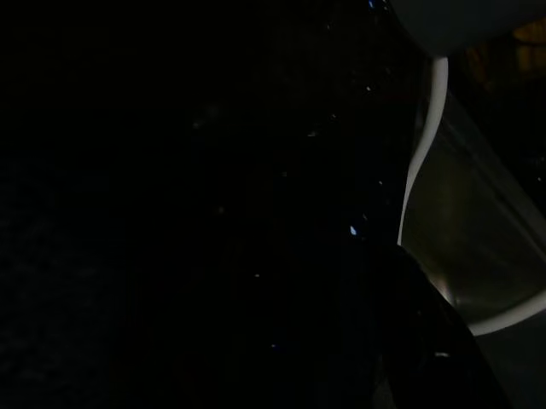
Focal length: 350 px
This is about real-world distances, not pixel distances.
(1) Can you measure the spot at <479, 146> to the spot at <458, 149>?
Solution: approx. 0.024m
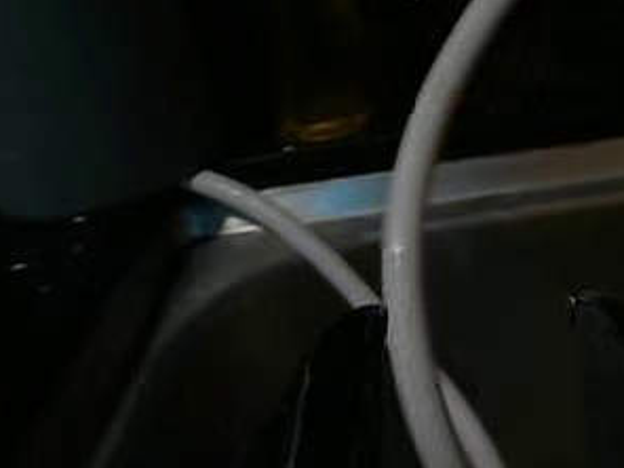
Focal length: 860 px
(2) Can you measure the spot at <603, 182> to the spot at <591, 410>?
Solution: approx. 0.291m
